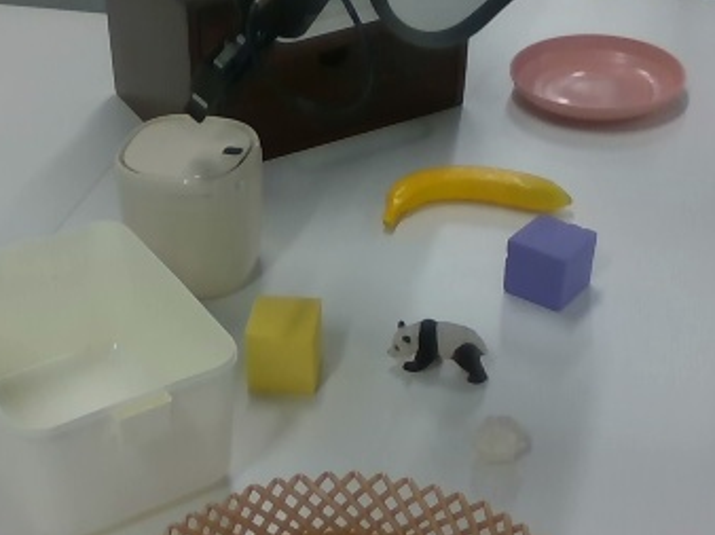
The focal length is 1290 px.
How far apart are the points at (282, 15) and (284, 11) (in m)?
0.004
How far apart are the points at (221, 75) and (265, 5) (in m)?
0.067
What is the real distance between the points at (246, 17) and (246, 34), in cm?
1.4
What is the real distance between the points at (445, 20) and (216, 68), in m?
0.228
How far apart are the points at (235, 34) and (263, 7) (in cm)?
3.7
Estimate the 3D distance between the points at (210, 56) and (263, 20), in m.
0.052
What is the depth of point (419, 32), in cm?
92.2
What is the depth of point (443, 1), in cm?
89.5
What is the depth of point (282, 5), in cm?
104.4
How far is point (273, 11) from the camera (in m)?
1.050
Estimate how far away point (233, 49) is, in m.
1.073
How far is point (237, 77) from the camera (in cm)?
111.4
